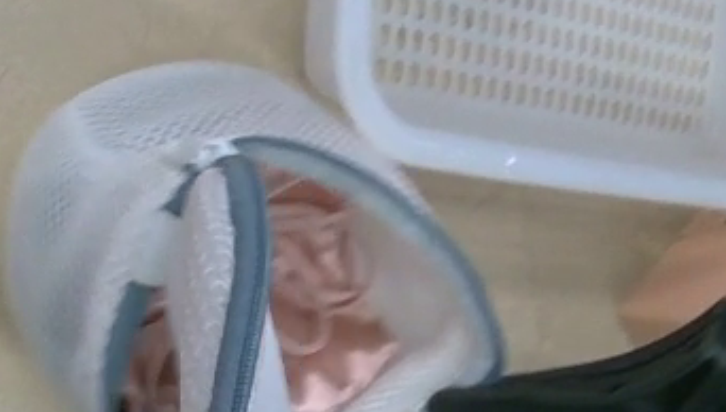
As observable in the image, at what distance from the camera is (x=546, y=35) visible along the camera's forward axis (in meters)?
0.505

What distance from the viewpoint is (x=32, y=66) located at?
37.0 centimetres

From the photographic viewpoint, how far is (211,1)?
41.1 cm

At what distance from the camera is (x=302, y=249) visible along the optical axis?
0.344 meters

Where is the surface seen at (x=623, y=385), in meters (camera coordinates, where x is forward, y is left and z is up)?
(0.332, -0.092, -0.065)

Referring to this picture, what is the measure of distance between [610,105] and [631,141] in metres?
0.024

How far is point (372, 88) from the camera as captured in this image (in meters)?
0.332

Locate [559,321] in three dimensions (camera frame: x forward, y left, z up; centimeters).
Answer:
(52.0, -10.8, -6.6)

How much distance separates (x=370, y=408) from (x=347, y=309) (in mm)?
42

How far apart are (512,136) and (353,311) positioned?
0.173 m

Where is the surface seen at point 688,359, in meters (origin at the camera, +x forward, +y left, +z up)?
(0.315, -0.108, -0.052)

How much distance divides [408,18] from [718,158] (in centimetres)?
21.1

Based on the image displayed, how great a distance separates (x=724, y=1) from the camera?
571 millimetres

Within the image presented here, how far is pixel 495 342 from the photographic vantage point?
0.363m

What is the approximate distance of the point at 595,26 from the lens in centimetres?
52.2

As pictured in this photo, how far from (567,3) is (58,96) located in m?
0.275

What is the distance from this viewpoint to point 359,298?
35.4cm
